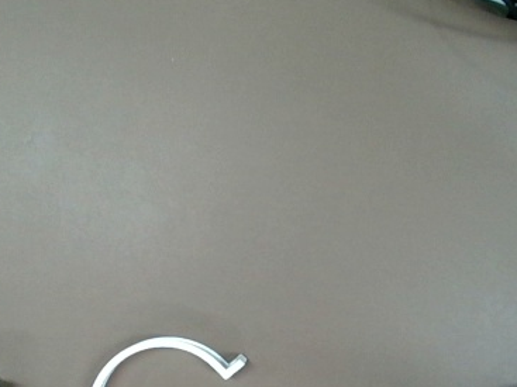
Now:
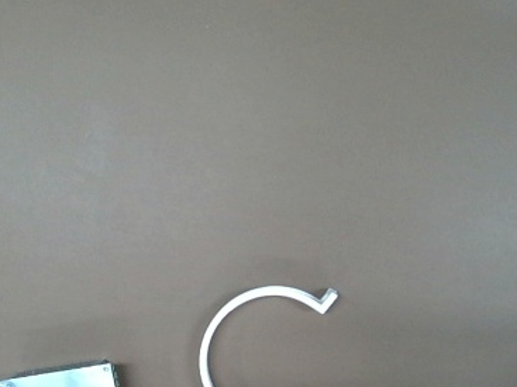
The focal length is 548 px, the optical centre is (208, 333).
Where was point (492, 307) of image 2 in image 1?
out of view
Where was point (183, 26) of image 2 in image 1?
[148, 53]
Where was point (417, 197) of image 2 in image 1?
[349, 281]
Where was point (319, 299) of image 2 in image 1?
[227, 362]
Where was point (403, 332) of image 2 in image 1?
out of view
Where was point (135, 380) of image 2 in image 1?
out of view
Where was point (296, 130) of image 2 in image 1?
[240, 184]
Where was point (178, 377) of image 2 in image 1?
out of view
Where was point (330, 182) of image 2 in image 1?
[264, 245]
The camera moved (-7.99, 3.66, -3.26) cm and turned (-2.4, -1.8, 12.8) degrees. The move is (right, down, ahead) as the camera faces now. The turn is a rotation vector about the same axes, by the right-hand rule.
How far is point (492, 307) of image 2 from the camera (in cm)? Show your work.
Match in image 1: out of view, so can't triangulate
Depth by eye ≈ 58.6 cm
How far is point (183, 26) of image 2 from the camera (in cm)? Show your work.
Match in image 1: (148, 53)
Lens distortion: small
Corrected for the turn = (148, 53) rotated by (2.4, 1.8, -12.8) degrees = (100, 44)
Shift in x = 100 − 183 = -83 px
Pixels from centre = 100 − 208 = -108 px
Depth = (focal length × move right − pixels from centre × move ahead) ÷ shift = (548 × (-7.99) − (-108) × (-3.26)) ÷ (-83) = (-4378.52 − 352.08) ÷ (-83) = -4730.6 ÷ (-83) = 57.0 cm
